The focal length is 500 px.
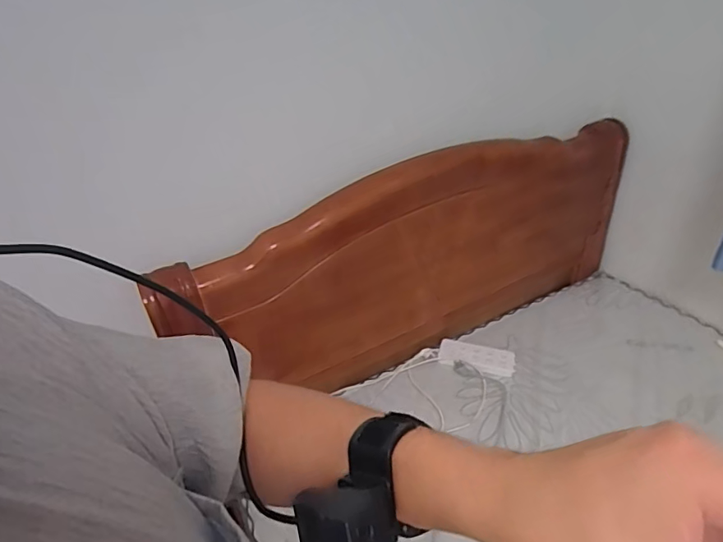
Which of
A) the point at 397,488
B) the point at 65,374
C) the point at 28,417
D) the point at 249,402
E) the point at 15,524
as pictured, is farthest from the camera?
the point at 249,402

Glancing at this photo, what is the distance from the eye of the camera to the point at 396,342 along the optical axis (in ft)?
4.59

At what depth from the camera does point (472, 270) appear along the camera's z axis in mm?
1383

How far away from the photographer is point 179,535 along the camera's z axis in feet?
0.77

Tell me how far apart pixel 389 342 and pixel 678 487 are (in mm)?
1204

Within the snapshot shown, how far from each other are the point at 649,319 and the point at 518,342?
0.42 metres

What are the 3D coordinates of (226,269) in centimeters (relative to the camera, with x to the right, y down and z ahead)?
(-28.9, -0.3, 106.5)

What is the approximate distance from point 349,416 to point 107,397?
0.16 metres

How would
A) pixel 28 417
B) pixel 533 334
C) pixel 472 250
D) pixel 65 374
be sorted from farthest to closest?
pixel 533 334, pixel 472 250, pixel 65 374, pixel 28 417

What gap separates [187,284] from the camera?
3.448 feet

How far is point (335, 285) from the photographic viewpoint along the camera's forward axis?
1177 mm

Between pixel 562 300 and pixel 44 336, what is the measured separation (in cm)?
162.8

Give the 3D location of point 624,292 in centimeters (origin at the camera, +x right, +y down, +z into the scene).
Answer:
(87.4, 7.2, 165.6)

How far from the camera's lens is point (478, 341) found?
62.05 inches

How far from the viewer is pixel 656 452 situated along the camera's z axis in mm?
196

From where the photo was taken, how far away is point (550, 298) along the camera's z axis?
164.6 cm

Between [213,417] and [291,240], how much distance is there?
2.549 ft

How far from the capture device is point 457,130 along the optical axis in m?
1.07

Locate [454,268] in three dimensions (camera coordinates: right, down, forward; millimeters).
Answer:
(253, -6, 1345)

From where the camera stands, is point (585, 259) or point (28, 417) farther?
point (585, 259)

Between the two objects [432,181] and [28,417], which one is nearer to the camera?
[28,417]

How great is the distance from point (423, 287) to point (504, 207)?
1.010ft

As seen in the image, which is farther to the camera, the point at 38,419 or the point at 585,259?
the point at 585,259
